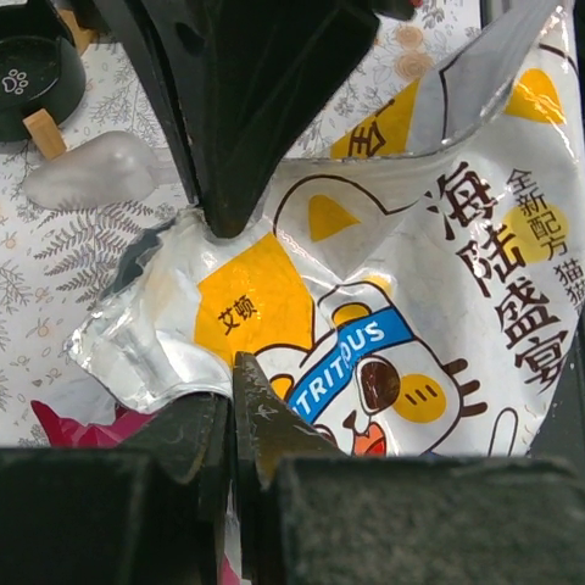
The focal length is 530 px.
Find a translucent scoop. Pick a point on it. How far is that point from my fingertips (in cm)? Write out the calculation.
Where the fingertips would meet: at (232, 364), depth ≈ 14.9 cm
Translucent scoop: at (113, 170), depth ≈ 44.0 cm
Ahead = object depth - fingertip depth = 44.0 - 14.9 = 29.1 cm
Right of the fingertips ≈ -10.4 cm
Down from the fingertips ≈ -12.6 cm
Straight-line distance = sqrt(ahead^2 + right^2 + down^2) = sqrt(29.1^2 + (-10.4)^2 + (-12.6)^2) = 33.4 cm
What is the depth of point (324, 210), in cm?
19.6
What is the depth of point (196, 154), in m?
0.146
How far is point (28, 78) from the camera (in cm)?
48.1
